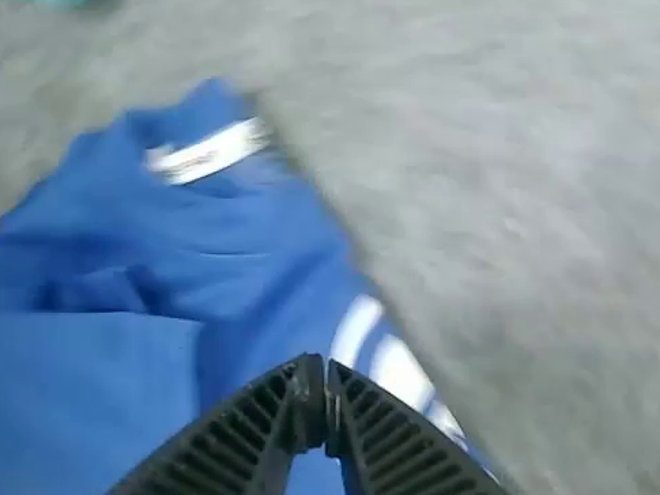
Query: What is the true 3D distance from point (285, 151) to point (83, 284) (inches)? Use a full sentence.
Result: Going straight from point (285, 151) to point (83, 284) covers 3.2 inches.
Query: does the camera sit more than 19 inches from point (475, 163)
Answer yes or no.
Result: No
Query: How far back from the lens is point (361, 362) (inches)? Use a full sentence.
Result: The distance from the camera to point (361, 362) is 7.9 inches.
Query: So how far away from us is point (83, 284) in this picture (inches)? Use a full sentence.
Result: The distance between the lens and point (83, 284) is 8.1 inches.
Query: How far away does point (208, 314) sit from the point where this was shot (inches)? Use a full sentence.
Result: Along the camera's viewing axis, point (208, 314) is 8.1 inches out.
